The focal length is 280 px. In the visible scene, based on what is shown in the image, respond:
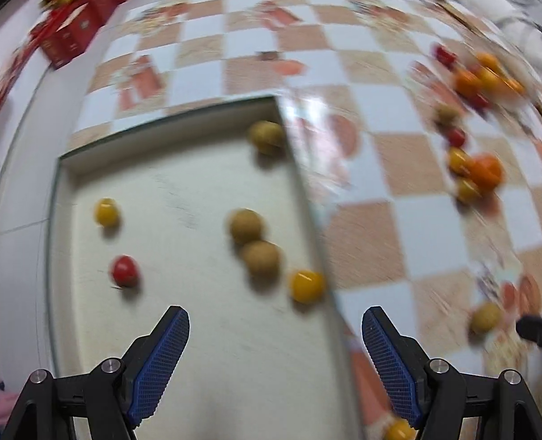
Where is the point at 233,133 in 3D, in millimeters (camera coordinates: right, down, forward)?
(-33, -75, 230)

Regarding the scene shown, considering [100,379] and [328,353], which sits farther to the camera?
[328,353]

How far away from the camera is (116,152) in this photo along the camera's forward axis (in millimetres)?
216

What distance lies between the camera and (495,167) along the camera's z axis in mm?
180

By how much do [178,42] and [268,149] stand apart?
0.24 metres

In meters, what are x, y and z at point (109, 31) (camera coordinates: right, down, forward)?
(-1.112, -1.327, 1.336)

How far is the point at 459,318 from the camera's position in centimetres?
17.0

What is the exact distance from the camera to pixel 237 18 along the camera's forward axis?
1.025 feet

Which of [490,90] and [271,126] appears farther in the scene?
[490,90]

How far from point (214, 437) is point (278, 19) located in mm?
460

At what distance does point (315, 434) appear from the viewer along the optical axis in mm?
148

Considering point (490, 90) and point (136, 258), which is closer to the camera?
point (136, 258)

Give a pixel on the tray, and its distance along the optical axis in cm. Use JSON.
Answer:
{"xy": [62, 182], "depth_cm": 20.0}

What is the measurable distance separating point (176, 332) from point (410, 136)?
0.24m

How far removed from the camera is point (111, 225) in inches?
8.04

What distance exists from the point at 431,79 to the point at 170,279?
1.124 ft

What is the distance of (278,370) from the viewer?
16.5 cm

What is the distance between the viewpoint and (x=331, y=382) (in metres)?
0.16
